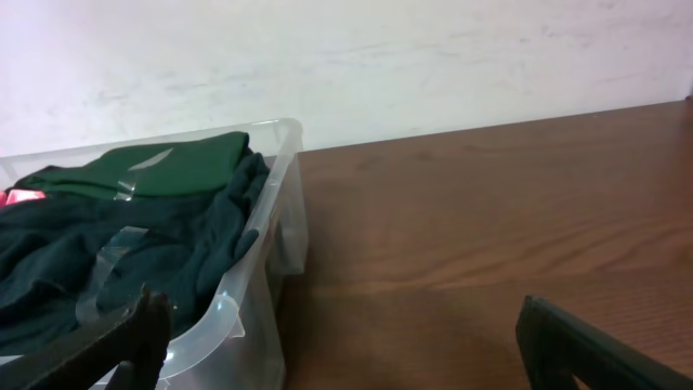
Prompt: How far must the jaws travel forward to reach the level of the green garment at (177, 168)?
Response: 20.0 centimetres

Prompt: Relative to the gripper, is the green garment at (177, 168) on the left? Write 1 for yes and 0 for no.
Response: 1

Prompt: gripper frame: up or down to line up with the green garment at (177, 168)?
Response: down

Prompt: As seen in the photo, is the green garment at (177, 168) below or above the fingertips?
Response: above

